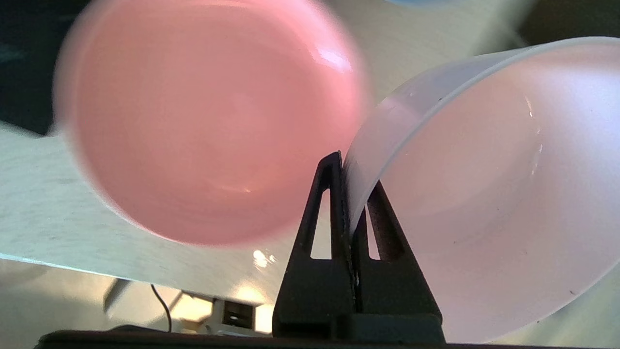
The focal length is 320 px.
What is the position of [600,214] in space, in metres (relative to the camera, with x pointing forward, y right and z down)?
(0.157, 0.145, 0.018)

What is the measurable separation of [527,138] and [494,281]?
80mm

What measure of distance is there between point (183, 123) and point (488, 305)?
0.235m

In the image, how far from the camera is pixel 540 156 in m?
0.168

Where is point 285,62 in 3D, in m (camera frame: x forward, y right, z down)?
(0.251, -0.021, -0.093)

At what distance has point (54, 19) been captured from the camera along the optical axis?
203 mm

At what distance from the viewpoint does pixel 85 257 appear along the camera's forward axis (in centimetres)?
26.6

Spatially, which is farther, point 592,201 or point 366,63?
point 366,63

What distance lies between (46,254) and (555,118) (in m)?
0.364

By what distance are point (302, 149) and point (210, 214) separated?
0.318 ft

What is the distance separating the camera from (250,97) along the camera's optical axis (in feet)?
0.834

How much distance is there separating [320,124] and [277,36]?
0.080m

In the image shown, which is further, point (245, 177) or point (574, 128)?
point (245, 177)

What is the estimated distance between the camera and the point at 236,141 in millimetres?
263

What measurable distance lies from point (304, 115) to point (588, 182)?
0.195m

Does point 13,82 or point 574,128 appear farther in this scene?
point 13,82

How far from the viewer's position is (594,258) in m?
0.156

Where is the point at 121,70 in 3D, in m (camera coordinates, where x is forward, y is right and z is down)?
(0.210, -0.129, -0.073)

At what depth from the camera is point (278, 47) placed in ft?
0.803

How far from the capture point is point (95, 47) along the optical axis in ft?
0.654

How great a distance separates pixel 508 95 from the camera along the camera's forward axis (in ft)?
0.491
